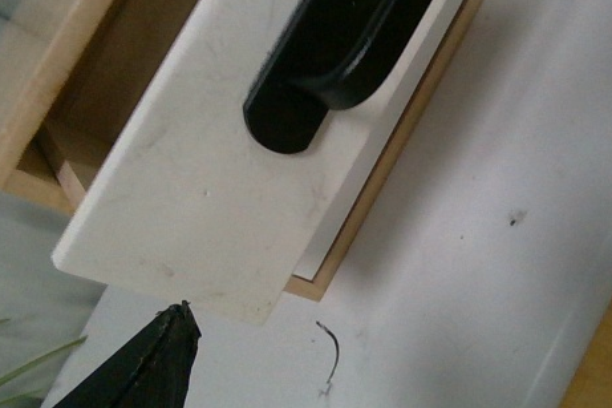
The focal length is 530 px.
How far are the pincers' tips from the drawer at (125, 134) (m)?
approx. 0.098m

